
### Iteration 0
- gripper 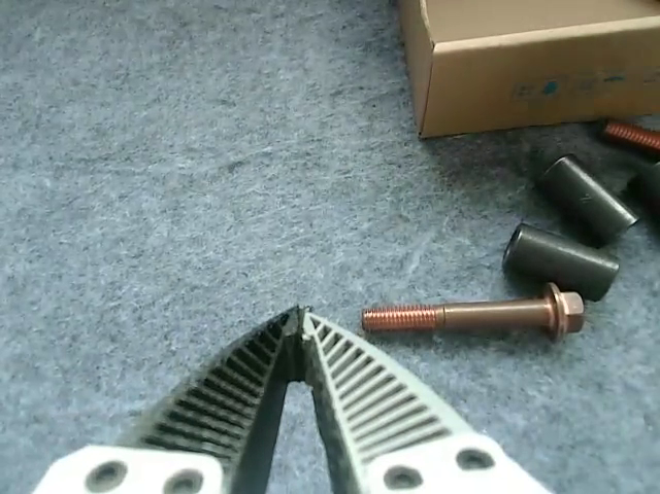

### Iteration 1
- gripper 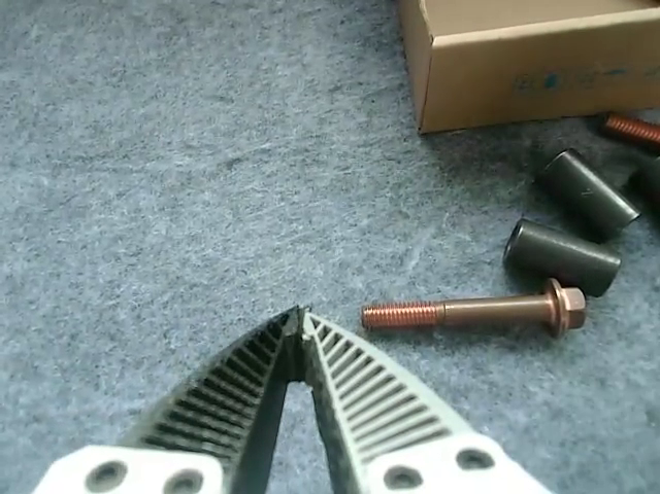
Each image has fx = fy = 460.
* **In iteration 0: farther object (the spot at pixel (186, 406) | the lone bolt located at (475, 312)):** the lone bolt located at (475, 312)
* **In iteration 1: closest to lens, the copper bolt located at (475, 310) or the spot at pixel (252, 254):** the copper bolt located at (475, 310)
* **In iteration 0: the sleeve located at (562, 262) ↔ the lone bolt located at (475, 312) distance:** 3.4 cm
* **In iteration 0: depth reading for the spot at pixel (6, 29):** 25.6 cm
